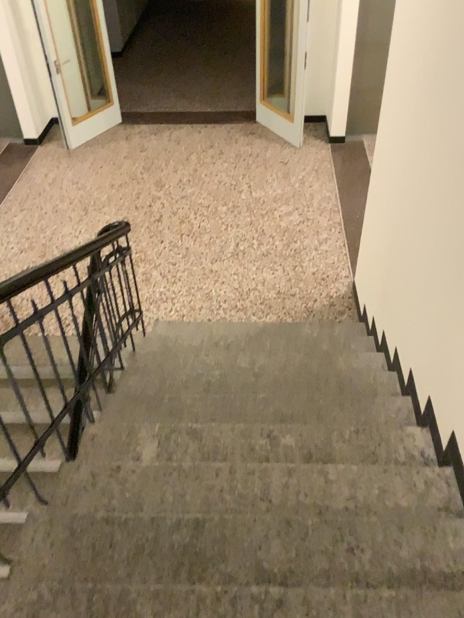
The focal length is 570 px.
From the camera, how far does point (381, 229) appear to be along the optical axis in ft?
12.1

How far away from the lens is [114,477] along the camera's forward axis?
2.31m

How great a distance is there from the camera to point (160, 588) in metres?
1.71

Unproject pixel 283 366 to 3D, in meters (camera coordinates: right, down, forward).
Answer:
(0.30, 0.33, 3.37)

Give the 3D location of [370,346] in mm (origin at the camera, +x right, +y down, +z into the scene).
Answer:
(888, 243, 3701)

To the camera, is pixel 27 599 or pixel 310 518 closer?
pixel 27 599

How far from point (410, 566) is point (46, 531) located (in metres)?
1.21

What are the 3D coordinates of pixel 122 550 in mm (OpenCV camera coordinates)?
(-353, 781, 1886)

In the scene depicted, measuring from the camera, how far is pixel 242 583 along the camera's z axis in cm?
172

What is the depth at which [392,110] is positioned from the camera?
10.9ft

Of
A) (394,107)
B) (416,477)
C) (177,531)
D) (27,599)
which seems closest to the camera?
(27,599)

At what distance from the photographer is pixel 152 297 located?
457 centimetres

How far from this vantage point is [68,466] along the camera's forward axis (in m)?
2.40

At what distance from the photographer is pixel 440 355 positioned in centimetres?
241

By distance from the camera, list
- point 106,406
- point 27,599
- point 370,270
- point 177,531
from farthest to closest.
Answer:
point 370,270, point 106,406, point 177,531, point 27,599

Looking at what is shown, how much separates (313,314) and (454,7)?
2455mm

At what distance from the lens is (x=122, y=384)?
313 centimetres

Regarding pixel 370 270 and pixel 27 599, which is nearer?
pixel 27 599

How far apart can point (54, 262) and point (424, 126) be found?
1797 millimetres

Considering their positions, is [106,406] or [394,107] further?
[394,107]

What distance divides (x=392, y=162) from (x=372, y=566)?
7.73 feet

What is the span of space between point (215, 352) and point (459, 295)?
1724 millimetres

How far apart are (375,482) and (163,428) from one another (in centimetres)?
97
